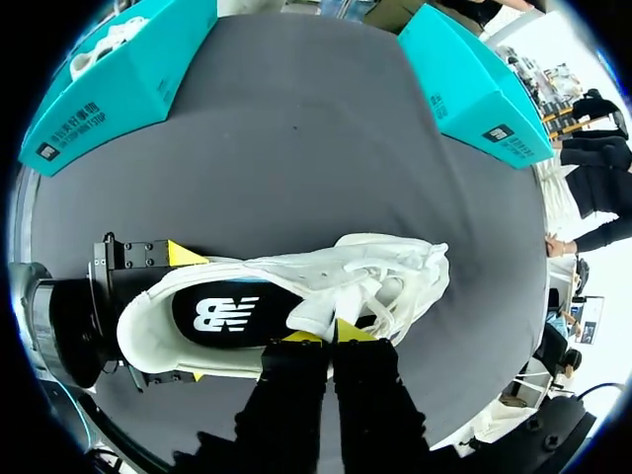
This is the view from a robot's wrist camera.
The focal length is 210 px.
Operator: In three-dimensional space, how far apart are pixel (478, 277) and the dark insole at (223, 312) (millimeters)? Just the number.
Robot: 363
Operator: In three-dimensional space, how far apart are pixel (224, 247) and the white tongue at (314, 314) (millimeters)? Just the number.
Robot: 128
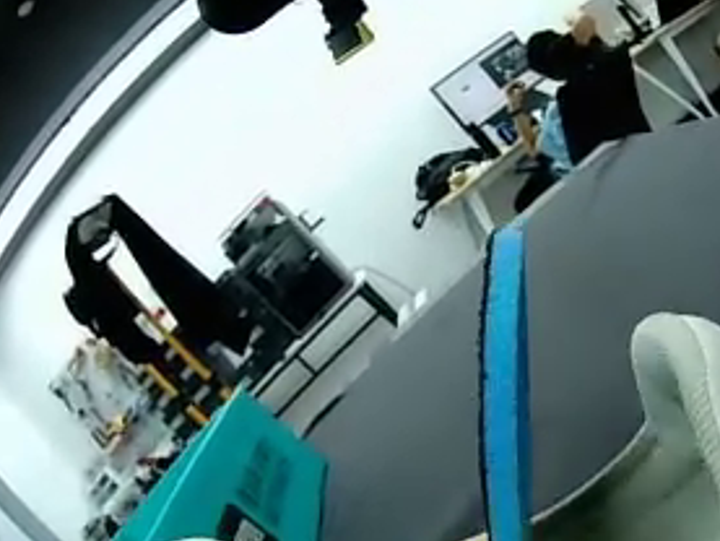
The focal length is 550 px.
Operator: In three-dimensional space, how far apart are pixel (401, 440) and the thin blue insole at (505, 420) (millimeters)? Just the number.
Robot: 438
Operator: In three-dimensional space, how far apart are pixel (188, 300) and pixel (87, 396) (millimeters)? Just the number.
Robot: 1481
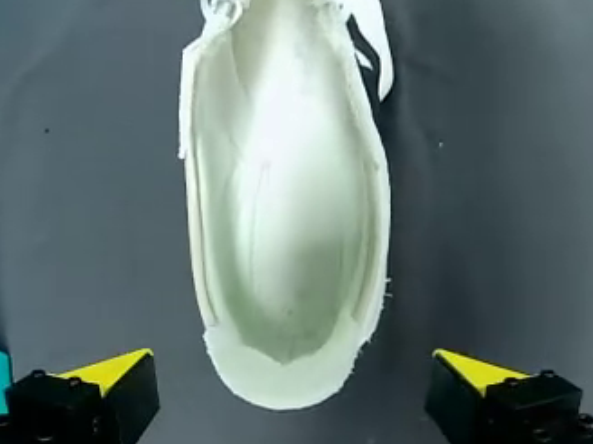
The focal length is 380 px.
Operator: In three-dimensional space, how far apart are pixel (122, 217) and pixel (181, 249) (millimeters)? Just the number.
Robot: 47
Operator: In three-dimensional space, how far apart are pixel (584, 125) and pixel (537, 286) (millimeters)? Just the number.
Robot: 131
